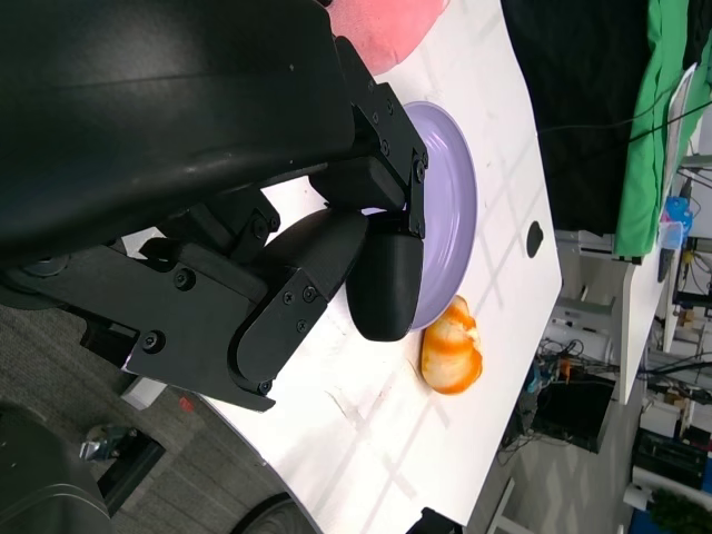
plate pixel: (451,213)
foreground pick, pixel (220,438) vs pixel (376,366): Pixel (376,366).
pixel (672,431) depth: 566.8 centimetres.
